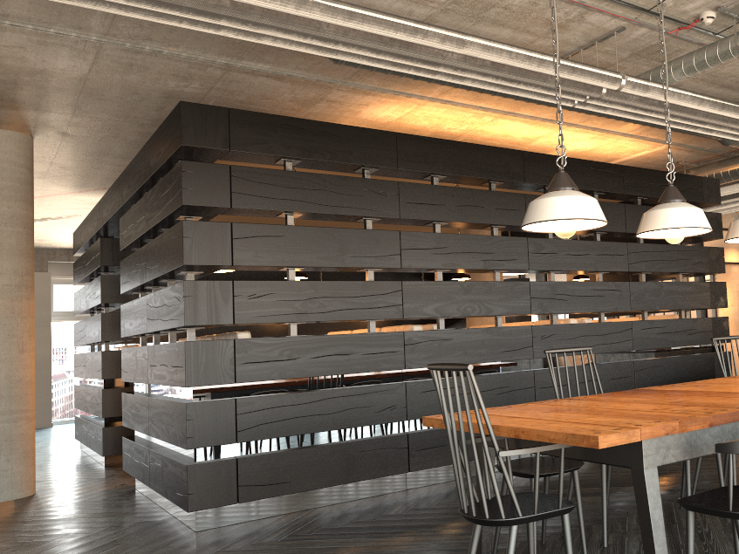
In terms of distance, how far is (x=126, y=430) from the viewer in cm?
837

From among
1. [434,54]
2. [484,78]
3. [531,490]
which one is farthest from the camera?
[484,78]

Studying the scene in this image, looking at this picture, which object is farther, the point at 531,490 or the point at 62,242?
the point at 62,242

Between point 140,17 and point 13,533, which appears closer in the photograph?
point 140,17

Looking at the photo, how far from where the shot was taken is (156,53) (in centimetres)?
535

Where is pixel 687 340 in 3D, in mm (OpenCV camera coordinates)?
(3218, 659, 6959)

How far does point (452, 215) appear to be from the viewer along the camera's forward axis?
19.5 ft

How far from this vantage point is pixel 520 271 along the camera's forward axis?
6326mm

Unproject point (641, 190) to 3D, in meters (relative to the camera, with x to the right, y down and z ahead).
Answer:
(2.67, -0.88, 6.87)

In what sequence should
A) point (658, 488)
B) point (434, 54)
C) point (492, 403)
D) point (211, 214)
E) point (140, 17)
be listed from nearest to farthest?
point (658, 488) < point (140, 17) < point (434, 54) < point (211, 214) < point (492, 403)

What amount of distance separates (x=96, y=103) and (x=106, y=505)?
3.10 metres

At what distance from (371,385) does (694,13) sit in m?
3.43

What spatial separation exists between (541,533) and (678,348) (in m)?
3.79

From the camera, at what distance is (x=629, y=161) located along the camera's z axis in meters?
8.12

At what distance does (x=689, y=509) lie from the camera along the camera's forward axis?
2.44 m

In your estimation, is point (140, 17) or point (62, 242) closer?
point (140, 17)

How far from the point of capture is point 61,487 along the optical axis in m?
7.41

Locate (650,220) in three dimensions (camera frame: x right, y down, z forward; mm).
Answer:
(1248, -261, 3102)

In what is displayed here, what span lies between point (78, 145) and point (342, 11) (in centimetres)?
468

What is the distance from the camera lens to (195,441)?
5008 mm

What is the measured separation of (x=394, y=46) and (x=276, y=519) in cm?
311

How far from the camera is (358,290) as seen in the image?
5542 mm

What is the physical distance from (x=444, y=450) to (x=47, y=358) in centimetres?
1053
